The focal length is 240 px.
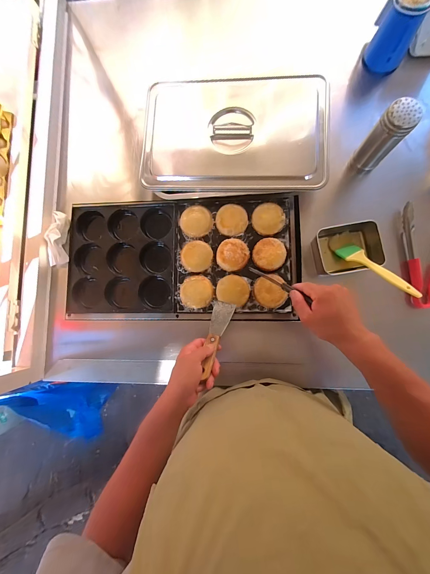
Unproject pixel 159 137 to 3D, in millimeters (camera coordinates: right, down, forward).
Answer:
(-134, -363, 592)

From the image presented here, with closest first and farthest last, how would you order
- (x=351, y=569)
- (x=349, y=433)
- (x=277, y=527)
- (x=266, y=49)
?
(x=351, y=569) < (x=277, y=527) < (x=349, y=433) < (x=266, y=49)

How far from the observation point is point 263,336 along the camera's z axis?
38.40 inches

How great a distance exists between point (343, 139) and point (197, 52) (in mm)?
533

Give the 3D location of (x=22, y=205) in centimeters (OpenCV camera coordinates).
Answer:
(-49.1, -20.8, 62.2)

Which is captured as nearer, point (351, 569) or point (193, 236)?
point (351, 569)

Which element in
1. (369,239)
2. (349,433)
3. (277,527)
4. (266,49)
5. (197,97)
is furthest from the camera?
(266,49)

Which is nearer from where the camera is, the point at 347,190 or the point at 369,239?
the point at 369,239

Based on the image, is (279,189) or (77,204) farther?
(77,204)

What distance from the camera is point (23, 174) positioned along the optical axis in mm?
624

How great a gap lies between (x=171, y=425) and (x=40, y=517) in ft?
4.96

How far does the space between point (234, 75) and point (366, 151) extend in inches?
20.63

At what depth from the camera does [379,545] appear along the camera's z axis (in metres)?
0.17

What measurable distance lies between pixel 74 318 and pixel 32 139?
18.84 inches

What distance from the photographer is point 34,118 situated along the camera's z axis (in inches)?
25.38

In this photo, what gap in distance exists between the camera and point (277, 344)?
0.93 m

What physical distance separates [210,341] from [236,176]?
15.54 inches

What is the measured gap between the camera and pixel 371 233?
1.774 ft

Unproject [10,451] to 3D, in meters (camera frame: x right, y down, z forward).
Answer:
(-1.196, 0.962, 1.426)

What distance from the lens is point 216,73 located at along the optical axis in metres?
0.80

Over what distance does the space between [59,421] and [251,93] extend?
1.24m

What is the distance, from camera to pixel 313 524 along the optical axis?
183mm

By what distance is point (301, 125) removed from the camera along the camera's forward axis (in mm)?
566
